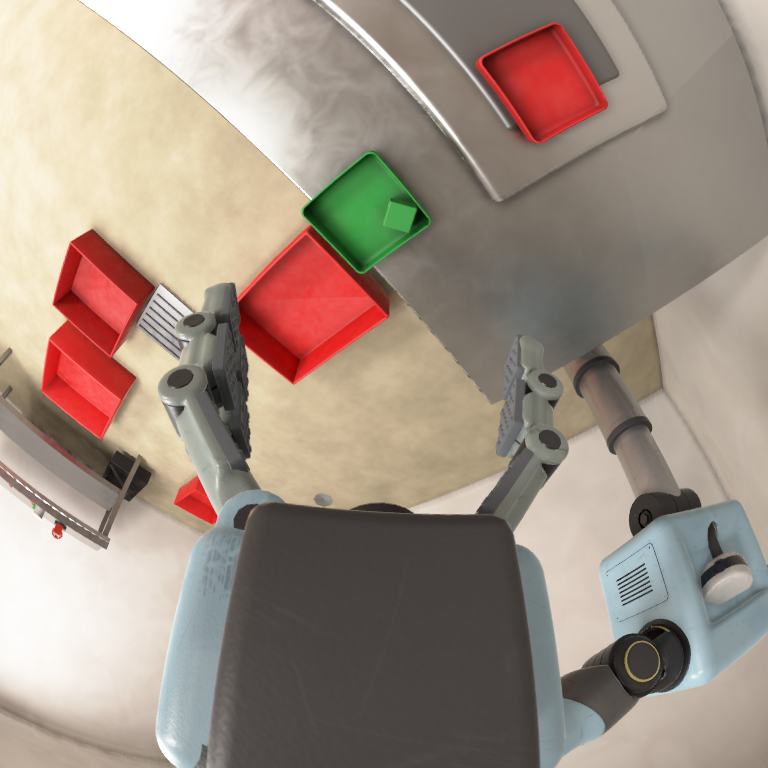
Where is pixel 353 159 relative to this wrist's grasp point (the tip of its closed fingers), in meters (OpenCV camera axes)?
(-0.037, -0.276, 0.242)

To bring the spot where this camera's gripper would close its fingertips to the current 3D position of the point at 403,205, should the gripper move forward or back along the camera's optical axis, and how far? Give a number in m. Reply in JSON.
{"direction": "forward", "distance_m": 0.259}

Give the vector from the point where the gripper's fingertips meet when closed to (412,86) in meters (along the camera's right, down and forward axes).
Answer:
(0.037, -0.339, 0.161)

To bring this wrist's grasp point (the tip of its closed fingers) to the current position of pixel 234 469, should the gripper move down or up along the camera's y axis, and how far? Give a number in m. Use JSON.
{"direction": "down", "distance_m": 0.038}

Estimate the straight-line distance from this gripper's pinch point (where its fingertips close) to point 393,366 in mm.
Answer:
1644

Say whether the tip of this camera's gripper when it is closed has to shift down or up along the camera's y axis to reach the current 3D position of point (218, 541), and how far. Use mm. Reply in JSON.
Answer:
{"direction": "down", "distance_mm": 47}

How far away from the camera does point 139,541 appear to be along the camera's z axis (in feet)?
9.28

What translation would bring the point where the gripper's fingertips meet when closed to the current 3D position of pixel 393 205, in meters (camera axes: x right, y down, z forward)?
(0.015, -0.210, 0.259)

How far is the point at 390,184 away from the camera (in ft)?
1.34

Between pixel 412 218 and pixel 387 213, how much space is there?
3.3 centimetres

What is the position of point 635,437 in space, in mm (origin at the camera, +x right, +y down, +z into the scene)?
(545, 116, 601)

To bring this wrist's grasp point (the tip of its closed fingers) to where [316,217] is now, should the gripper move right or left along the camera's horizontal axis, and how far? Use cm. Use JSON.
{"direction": "left", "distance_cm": 9.2}

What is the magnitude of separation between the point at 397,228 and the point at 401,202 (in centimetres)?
3.6

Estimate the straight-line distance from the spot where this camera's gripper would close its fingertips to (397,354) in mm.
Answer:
1596

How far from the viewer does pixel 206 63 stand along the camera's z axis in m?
0.27

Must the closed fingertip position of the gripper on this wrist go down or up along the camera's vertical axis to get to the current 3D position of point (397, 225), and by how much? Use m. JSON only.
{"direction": "up", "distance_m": 0.189}

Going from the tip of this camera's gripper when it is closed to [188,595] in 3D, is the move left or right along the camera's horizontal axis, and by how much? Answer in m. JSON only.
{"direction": "left", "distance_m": 0.029}

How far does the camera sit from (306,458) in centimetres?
234.7

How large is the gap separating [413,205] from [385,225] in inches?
1.86

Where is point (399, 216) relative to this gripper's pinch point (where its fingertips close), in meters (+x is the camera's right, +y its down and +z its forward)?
(0.023, -0.199, 0.269)
